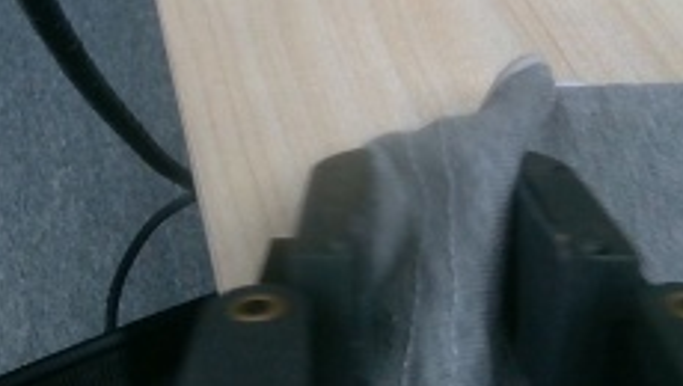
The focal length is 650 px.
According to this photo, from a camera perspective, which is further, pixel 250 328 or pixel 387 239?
pixel 387 239

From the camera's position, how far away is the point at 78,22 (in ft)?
3.414

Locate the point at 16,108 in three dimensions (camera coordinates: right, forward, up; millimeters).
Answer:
(-476, 962, 125)

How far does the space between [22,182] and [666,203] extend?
0.936m

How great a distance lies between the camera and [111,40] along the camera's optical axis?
1018mm

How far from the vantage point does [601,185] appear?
99 mm

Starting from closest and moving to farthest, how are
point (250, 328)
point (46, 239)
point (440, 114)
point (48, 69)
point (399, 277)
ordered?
point (250, 328)
point (399, 277)
point (440, 114)
point (46, 239)
point (48, 69)

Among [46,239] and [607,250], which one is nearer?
[607,250]

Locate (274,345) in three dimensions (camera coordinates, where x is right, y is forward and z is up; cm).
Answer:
(-0.6, 6.4, -1.5)

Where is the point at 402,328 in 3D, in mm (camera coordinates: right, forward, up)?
(8, 88, -18)

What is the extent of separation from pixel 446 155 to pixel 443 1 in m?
0.064

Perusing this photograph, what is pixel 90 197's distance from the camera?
88.0 cm

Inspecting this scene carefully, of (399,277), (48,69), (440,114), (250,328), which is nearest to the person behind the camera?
(250,328)

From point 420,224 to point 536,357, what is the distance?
0.024 metres

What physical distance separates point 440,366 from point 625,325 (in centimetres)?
2.4

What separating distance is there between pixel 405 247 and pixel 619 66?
7.5 cm

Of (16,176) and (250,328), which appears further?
(16,176)

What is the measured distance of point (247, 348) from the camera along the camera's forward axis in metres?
0.064

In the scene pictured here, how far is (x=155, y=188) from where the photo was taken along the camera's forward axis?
0.881 metres

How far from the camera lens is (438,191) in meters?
0.095

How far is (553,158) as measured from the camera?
0.312 ft

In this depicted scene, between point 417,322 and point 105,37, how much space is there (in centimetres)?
104.2

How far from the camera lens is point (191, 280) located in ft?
2.681
